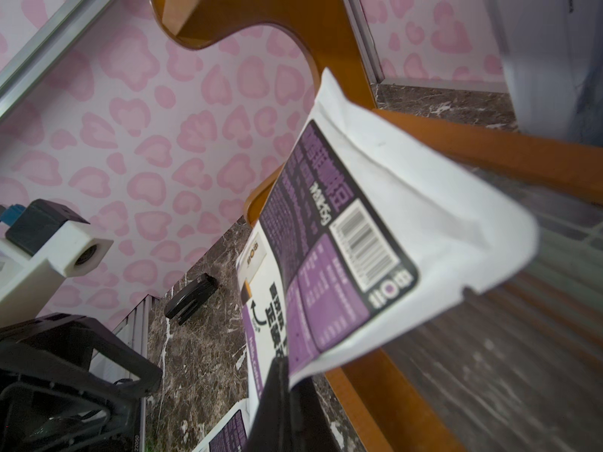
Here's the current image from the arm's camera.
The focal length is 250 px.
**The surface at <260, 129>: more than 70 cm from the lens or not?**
no

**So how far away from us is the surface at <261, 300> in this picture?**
around 13 cm

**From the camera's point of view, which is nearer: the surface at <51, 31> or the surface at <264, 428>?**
the surface at <264, 428>

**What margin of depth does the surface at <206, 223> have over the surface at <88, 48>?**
around 21 cm

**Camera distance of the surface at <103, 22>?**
around 37 cm

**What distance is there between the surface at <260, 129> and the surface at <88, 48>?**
around 31 cm

